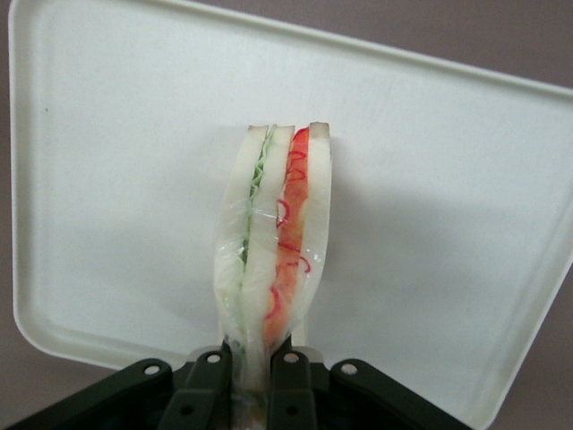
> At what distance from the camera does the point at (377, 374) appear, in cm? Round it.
approximately 11 centimeters
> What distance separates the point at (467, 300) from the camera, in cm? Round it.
approximately 25 centimeters
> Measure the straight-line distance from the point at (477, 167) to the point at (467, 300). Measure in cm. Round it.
approximately 10 centimeters
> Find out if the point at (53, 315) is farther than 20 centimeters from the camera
yep
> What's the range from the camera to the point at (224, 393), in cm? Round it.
approximately 10 centimeters
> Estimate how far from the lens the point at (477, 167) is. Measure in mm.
approximately 225 millimeters
